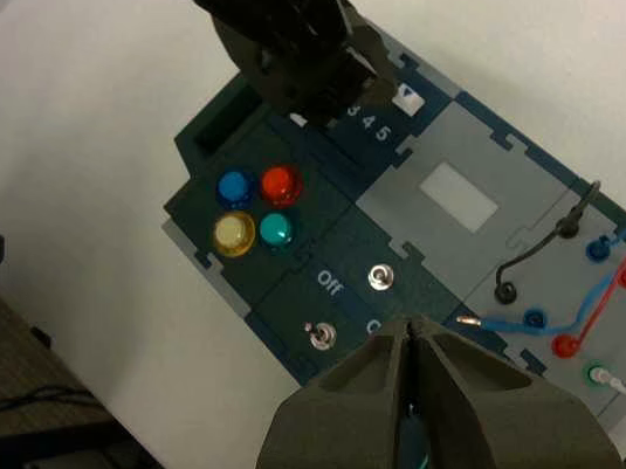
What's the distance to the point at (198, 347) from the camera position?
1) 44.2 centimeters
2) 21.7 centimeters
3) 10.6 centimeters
1)
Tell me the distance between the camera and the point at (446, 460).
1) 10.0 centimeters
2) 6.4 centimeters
1)
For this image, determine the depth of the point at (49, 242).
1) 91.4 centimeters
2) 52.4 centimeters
2)
